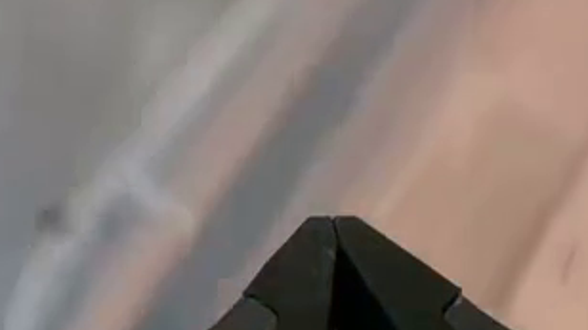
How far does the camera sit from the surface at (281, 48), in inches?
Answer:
~10.4 inches.
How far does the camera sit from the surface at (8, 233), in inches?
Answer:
~10.7 inches.
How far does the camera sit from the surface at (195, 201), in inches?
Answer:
~10.0 inches.
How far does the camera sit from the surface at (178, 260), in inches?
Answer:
~9.8 inches.
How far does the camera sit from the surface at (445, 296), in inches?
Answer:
~2.9 inches.
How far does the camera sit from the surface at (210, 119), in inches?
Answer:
~10.3 inches.
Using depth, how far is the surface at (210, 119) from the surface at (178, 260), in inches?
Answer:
~2.4 inches.
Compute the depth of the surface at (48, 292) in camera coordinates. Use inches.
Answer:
~10.2 inches.
